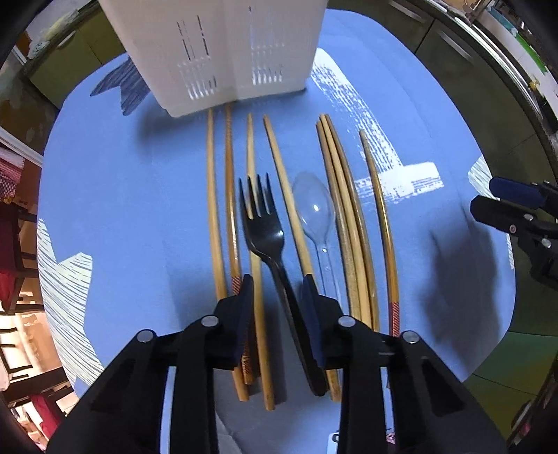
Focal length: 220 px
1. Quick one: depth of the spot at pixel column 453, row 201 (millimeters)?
160 mm
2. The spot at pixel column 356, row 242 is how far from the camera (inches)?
5.7 in
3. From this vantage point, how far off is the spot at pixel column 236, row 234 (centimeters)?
14.7 cm
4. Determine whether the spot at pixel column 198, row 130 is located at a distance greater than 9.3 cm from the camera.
yes
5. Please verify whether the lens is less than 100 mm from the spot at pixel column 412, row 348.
yes
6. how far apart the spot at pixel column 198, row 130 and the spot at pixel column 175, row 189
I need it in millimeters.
56 mm
